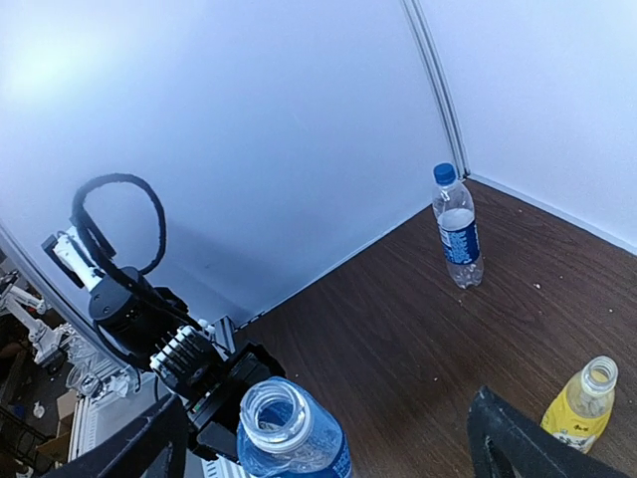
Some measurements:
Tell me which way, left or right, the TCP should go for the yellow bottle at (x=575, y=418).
Right

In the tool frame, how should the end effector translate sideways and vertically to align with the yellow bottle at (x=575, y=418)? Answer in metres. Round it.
Right 0.21 metres / down 0.13 metres

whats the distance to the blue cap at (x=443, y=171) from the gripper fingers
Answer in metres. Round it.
0.42 metres

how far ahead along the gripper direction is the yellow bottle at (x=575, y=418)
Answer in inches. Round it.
2 inches

